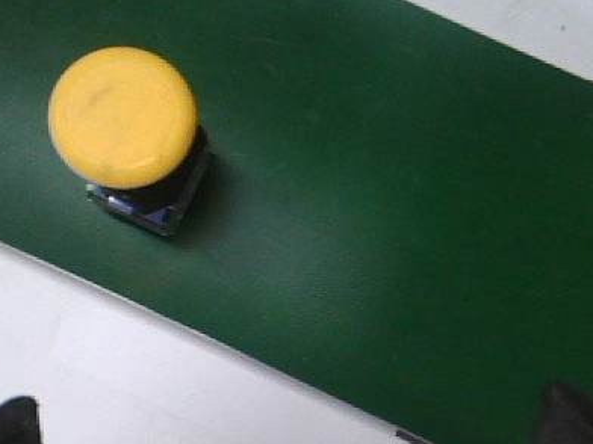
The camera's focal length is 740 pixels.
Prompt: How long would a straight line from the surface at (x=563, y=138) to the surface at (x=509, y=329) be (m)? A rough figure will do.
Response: The distance is about 0.07 m.

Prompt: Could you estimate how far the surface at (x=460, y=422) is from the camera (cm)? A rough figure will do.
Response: 26 cm from the camera.

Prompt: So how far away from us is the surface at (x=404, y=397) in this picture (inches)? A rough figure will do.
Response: Maybe 10 in.

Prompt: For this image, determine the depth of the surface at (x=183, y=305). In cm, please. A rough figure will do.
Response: That's 26 cm.

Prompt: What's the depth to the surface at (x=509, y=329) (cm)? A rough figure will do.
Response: 27 cm, roughly.

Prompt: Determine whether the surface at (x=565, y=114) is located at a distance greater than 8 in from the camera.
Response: yes

